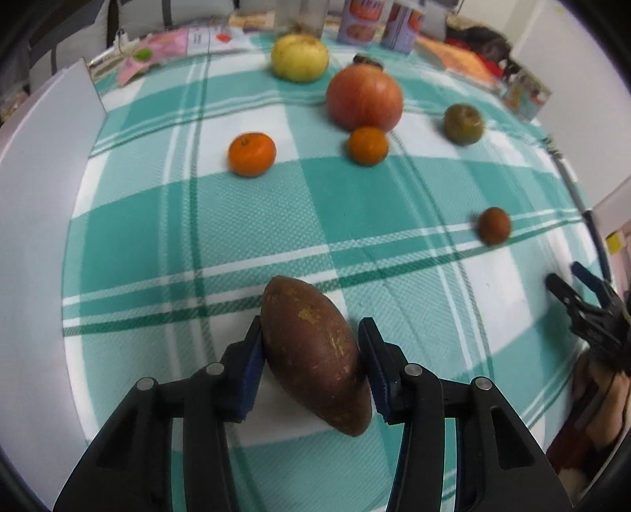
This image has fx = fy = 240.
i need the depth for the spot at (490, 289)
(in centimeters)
15.2

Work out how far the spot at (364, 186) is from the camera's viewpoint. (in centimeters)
16.9

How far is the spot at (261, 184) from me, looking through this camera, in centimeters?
15.9

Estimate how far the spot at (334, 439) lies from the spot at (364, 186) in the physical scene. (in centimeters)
16.7

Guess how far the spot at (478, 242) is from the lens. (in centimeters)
16.7

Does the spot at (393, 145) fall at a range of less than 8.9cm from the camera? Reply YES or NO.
NO

